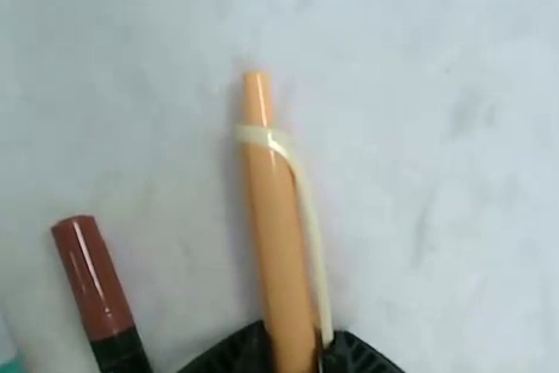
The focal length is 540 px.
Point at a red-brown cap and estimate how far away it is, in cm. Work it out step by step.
Location: (103, 307)
Endpoints: (72, 216), (112, 335)
Apparent size = sqrt((112 - 72)^2 + (335 - 216)^2) = 126 px
True size: about 2.6 cm
Depth = focal length * true size / apparent size = 540 * 2.6 / 126 = 11.1 cm
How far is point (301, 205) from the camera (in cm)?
12.2
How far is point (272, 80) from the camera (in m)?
0.117
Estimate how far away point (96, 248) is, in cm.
11.6
